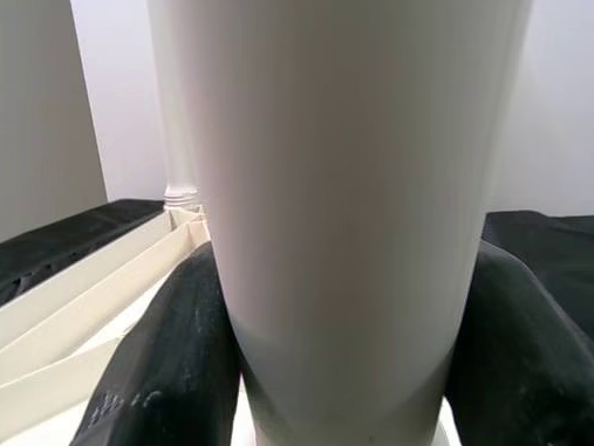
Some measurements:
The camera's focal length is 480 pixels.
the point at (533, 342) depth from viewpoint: 6 cm.
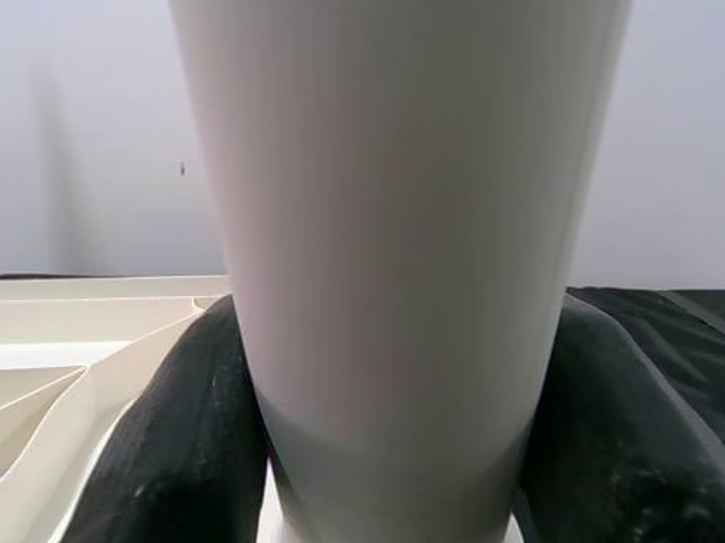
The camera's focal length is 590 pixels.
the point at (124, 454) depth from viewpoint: 6 cm.
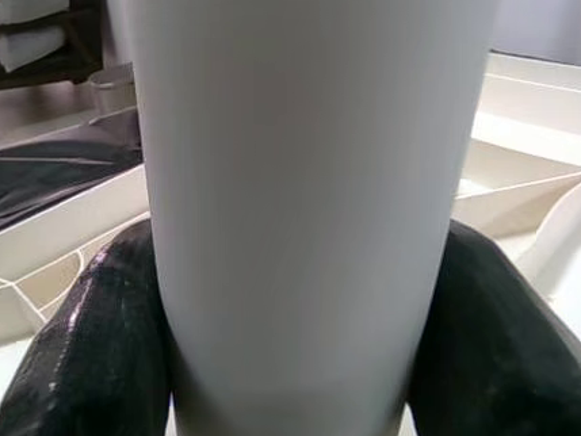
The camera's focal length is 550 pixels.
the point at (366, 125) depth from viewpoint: 5 cm.
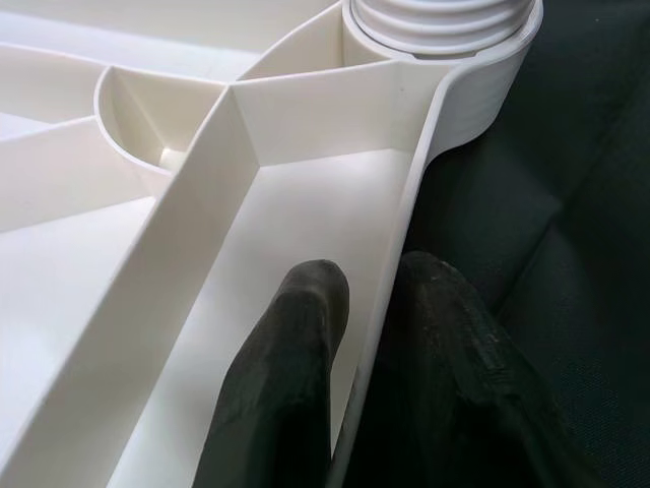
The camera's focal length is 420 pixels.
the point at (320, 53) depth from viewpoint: 16 cm.
